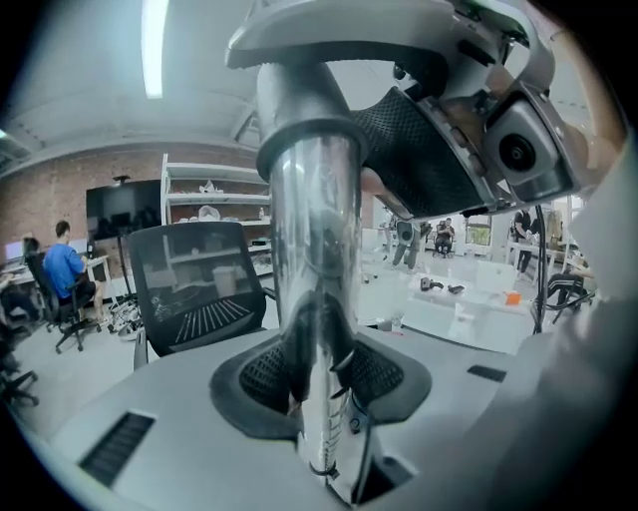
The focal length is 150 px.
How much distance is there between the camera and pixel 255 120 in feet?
6.557

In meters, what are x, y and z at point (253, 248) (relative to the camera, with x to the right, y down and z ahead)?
(-1.154, -0.100, 2.595)

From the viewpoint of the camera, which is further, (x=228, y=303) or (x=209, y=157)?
(x=209, y=157)

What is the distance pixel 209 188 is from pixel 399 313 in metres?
3.294

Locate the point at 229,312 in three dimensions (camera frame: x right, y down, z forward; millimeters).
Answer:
(-387, 261, 586)

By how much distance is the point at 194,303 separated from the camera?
0.486 m

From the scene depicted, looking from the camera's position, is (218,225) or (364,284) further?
(364,284)

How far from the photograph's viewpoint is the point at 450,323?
39.89 inches

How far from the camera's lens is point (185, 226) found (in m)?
0.518

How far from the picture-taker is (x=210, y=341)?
0.512 metres

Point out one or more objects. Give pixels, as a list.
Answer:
- wand (317, 251)

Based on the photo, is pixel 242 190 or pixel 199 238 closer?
pixel 199 238

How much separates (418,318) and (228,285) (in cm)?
160.4

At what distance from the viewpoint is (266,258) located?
304.4 centimetres

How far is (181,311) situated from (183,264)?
18.3 centimetres

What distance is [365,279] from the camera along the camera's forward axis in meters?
2.725

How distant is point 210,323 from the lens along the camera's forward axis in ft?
1.706

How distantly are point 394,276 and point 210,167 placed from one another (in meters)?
3.798
